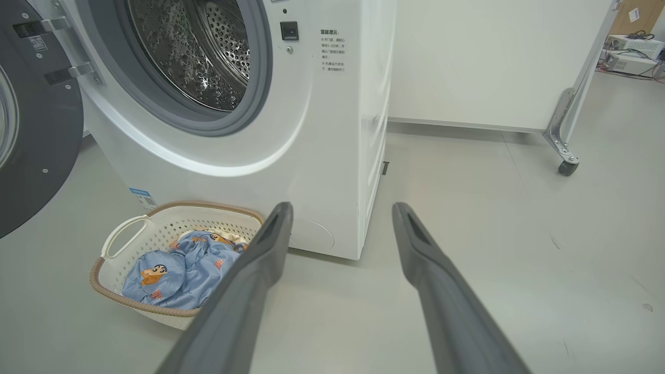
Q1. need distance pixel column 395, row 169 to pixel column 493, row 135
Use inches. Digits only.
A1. 19.5

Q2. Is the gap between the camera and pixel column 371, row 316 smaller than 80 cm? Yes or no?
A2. yes

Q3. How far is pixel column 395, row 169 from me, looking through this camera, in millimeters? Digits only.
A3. 907

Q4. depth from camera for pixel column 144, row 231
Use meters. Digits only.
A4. 0.558

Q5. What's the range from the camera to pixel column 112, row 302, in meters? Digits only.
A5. 0.568

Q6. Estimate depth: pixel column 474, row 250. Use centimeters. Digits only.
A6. 63.2

